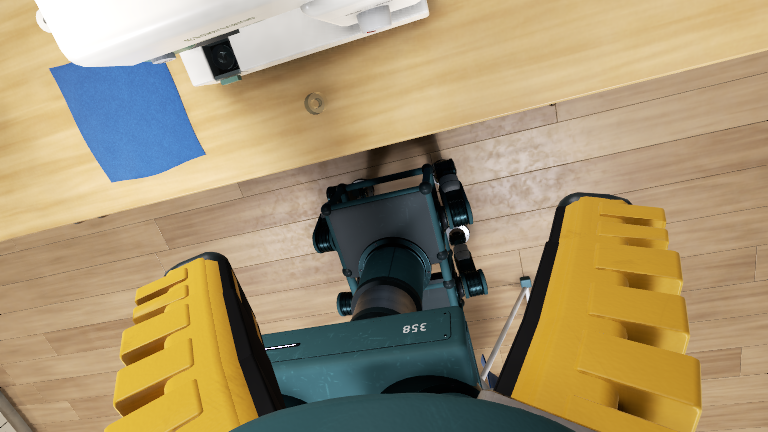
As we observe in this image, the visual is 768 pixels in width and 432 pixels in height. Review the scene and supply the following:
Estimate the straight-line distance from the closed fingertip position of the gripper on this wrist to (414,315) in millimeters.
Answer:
489

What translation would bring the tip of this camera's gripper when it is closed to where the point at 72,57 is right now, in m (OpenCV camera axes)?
(-0.240, -0.139, 0.181)

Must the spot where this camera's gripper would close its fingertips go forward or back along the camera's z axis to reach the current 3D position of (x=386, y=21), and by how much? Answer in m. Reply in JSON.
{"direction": "forward", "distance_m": 0.241}

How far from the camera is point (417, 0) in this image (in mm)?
395

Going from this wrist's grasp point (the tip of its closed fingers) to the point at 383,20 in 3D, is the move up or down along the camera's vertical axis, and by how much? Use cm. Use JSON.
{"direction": "up", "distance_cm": 19.6}

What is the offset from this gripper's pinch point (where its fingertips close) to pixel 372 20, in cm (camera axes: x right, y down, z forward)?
(-1.3, -19.5, 23.6)

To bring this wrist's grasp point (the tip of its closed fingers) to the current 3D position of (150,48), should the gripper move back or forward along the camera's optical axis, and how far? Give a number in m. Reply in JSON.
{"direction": "forward", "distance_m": 0.188}

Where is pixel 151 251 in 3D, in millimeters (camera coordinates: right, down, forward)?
(-1049, 160, 1760)

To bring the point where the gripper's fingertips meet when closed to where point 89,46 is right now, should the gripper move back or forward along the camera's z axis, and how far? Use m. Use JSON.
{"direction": "forward", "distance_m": 0.174}

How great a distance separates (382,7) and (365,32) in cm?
2.6

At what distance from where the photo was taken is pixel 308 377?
0.55 m

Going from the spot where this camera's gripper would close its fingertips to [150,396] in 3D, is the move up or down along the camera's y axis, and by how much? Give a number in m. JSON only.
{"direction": "down", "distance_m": 0.017}

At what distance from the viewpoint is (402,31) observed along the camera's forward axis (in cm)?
48.6

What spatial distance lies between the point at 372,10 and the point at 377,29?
0.058 feet

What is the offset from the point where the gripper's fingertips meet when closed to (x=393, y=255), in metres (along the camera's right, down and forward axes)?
(0.021, 0.080, 0.847)

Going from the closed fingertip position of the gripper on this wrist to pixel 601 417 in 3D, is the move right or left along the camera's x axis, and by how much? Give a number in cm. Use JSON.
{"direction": "right", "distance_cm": 2.7}

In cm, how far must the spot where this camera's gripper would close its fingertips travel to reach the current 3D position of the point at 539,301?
4.8

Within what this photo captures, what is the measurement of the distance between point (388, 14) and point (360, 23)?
0.03m

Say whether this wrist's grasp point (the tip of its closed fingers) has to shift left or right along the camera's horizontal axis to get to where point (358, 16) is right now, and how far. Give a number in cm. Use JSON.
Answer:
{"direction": "left", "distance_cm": 2.6}

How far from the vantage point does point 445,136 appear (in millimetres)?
1396
